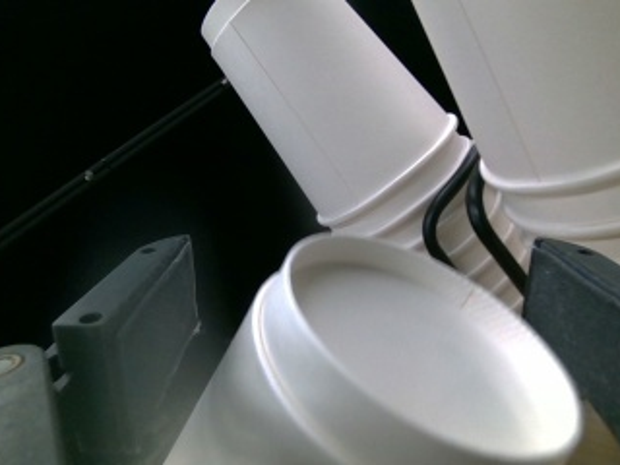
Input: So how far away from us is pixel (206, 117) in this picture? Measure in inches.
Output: 52.0 in
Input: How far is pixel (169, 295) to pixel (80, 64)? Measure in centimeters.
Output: 123.1 cm
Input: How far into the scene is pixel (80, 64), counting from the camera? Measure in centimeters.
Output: 108.7 cm
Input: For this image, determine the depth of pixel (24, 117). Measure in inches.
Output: 40.3 in
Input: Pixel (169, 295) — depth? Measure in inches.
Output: 3.3 in
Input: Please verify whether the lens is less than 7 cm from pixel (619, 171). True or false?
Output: false
